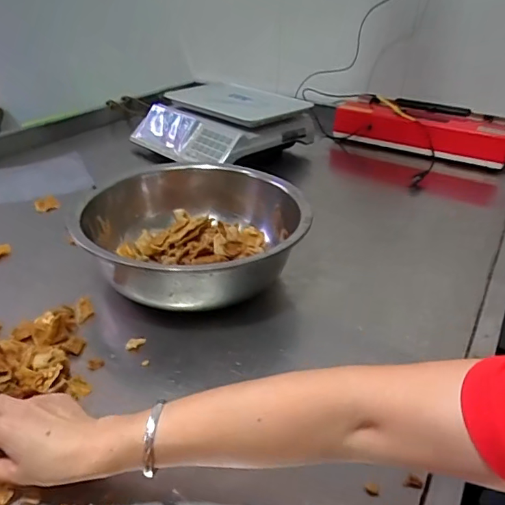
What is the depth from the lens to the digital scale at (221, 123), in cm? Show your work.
Edge pixels: (130, 135), (314, 135)
True span across the view ~ 45.0 cm
Span in the image = 314 - 130 = 184 px
Focal length ~ 470 px
Depth = focal length * true span / span in the image = 470 * 45.0 / 184 = 114.9 cm
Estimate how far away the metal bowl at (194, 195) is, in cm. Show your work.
Edge pixels: (67, 224), (311, 224)
True span across the view ~ 38.4 cm
Span in the image = 311 - 67 = 244 px
Depth = focal length * true span / span in the image = 470 * 38.4 / 244 = 74.0 cm
